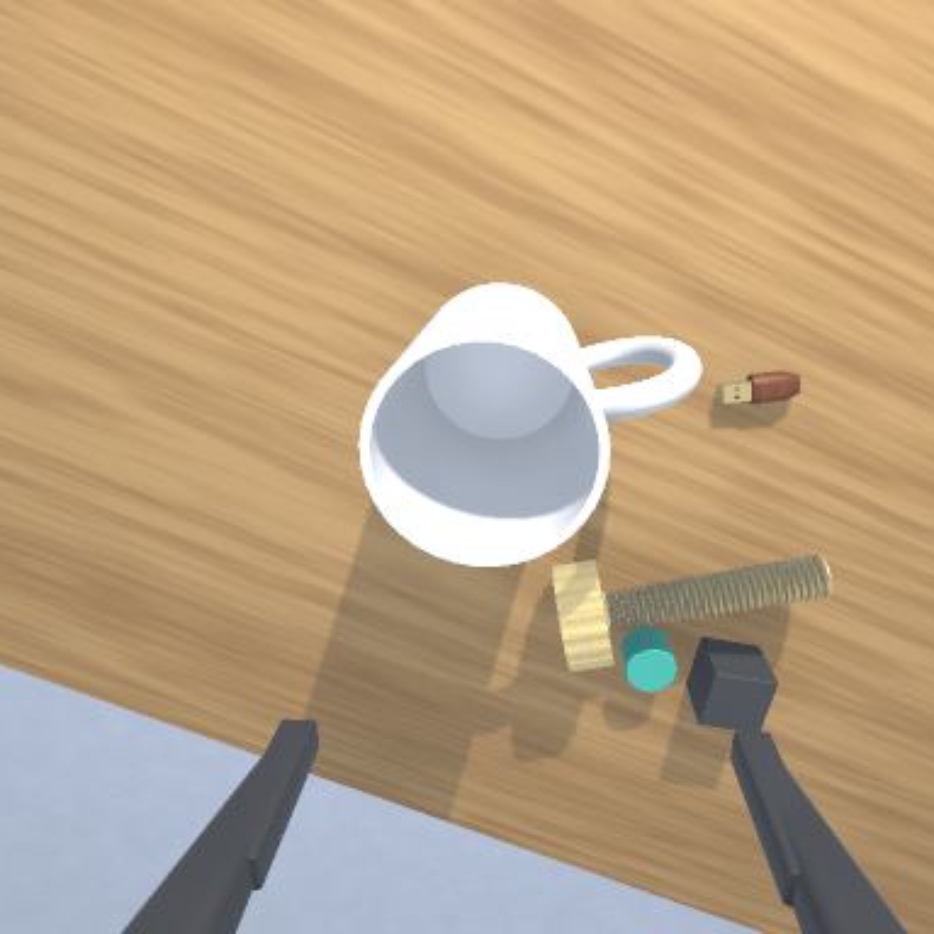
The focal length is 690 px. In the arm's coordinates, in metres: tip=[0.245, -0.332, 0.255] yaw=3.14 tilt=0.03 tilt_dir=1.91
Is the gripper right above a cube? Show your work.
Cube: at (730, 684)
Spot straight below the gripper: (526, 459)
Gap right in the image ~ 0.097 m
Gap up in the image ~ -0.099 m
Image right, in the arm's axes = (cos(yaw), sin(yaw)) = (cos(3.14), sin(3.14)) = (-1.000, 0.002)
Image up, in the arm's axes = (-sin(yaw), cos(yaw)) = (-0.002, -1.000)
Move = gap right * image right + gap up * image up = 0.097 * (-1.000, 0.002) + (-0.099) * (-0.002, -1.000) = (-0.097, 0.099) m
New position = tip + move = (0.245, -0.332) + (-0.097, 0.099) = (0.148, -0.233) m
Length of the move = sqrt((-0.097)**2 + 0.099**2) = 0.139 m
Lined up (within 0.02 m)? 0.139 >= 0.02, so no
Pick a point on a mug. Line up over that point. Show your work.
Mug: at (504, 426)
Spot straight below the gripper: (526, 459)
Gap right in the image ~ -0.010 m
Gap up in the image ~ 0.017 m
Image right, in the arm's axes = (cos(yaw), sin(yaw)) = (cos(3.14), sin(3.14)) = (-1.000, 0.002)
Image up, in the arm's axes = (-sin(yaw), cos(yaw)) = (-0.002, -1.000)
Move = gap right * image right + gap up * image up = -0.010 * (-1.000, 0.002) + 0.017 * (-0.002, -1.000) = (0.010, -0.017) m
New position = tip + move = (0.245, -0.332) + (0.010, -0.017) = (0.255, -0.349) m
Length of the move = sqrt(0.010**2 + (-0.017)**2) = 0.01972 m
Already lined up (within 0.02 m)? 0.01972 < 0.02, so yes
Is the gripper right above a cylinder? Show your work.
Cylinder: at (648, 660)
Spot straight below the gripper: (526, 459)
Gap right in the image ~ 0.059 m
Gap up in the image ~ -0.094 m
Image right, in the arm's axes = (cos(yaw), sin(yaw)) = (cos(3.14), sin(3.14)) = (-1.000, 0.002)
Image up, in the arm's axes = (-sin(yaw), cos(yaw)) = (-0.002, -1.000)
Move = gap right * image right + gap up * image up = 0.059 * (-1.000, 0.002) + (-0.094) * (-0.002, -1.000) = (-0.059, 0.094) m
New position = tip + move = (0.245, -0.332) + (-0.059, 0.094) = (0.186, -0.238) m
Length of the move = sqrt((-0.059)**2 + 0.094**2) = 0.111 m
Lined up (within 0.02 m)? 0.111 >= 0.02, so no
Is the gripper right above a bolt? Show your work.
Bolt: at (672, 601)
Spot straight below the gripper: (526, 459)
Gap right in the image ~ 0.066 m
Gap up in the image ~ -0.056 m
Image right, in the arm's axes = (cos(yaw), sin(yaw)) = (cos(3.14), sin(3.14)) = (-1.000, 0.002)
Image up, in the arm's axes = (-sin(yaw), cos(yaw)) = (-0.002, -1.000)
Move = gap right * image right + gap up * image up = 0.066 * (-1.000, 0.002) + (-0.056) * (-0.002, -1.000) = (-0.066, 0.056) m
New position = tip + move = (0.245, -0.332) + (-0.066, 0.056) = (0.179, -0.276) m
Length of the move = sqrt((-0.066)**2 + 0.056**2) = 0.087 m
Lined up (within 0.02 m)? 0.087 >= 0.02, so no
